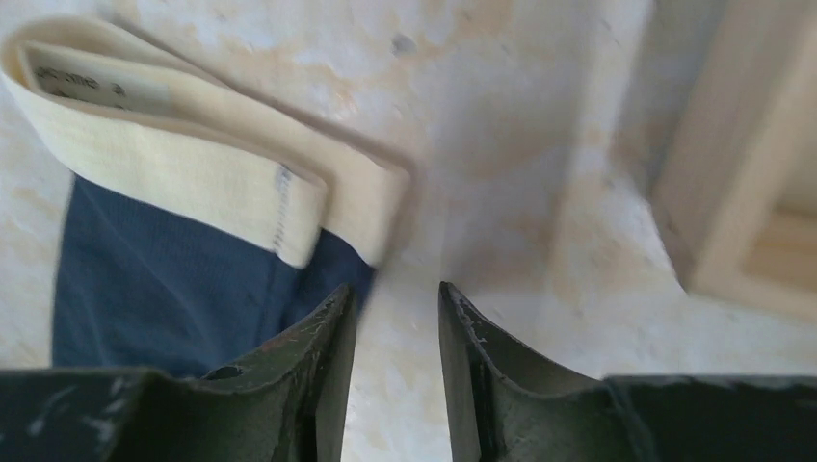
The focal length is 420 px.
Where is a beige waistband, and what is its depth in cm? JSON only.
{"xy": [145, 125], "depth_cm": 13.6}
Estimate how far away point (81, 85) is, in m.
0.148
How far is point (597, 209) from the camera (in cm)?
12.3
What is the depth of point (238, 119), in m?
0.149
